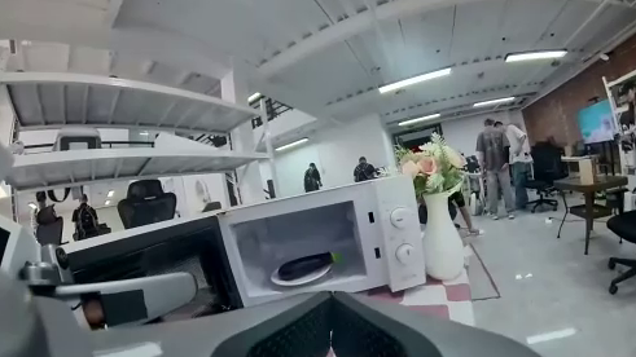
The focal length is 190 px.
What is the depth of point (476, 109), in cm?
418.1
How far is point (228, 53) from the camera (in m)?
1.885
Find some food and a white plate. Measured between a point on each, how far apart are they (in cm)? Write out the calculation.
Food: pixel (307, 263), depth ≈ 44.2 cm
White plate: pixel (275, 280), depth ≈ 42.4 cm
Difference across the image ≈ 8.4 cm
Depth difference = 44.2 - 42.4 = 1.8 cm
Distance = √(difference across the image² + depth difference²) = √(8.4² + 1.8²) = 8.6 cm
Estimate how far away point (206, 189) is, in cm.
394.5
